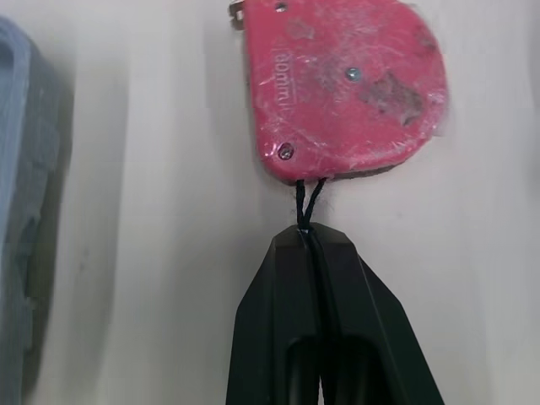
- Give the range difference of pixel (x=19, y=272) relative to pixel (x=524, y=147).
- I'd say -0.8 in.
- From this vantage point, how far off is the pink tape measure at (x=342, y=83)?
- Looks like 3.8 in.
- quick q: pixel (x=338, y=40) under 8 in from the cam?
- Yes
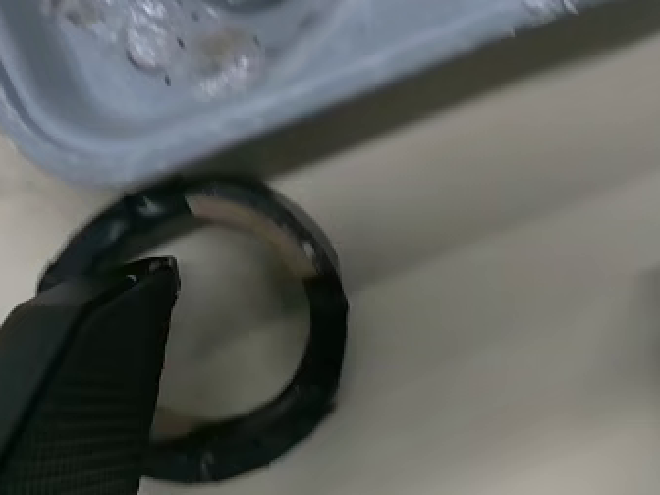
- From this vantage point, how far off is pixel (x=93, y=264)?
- Looks like 4.2 in.
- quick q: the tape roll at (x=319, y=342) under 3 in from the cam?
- No
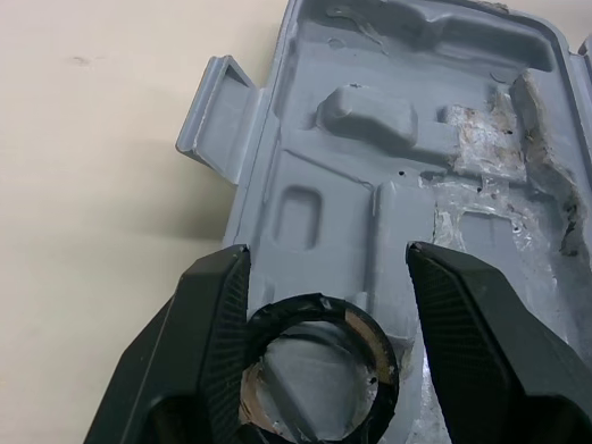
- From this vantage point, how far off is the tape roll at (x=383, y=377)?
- Looks like 4.4 in.
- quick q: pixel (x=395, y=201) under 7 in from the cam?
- Yes
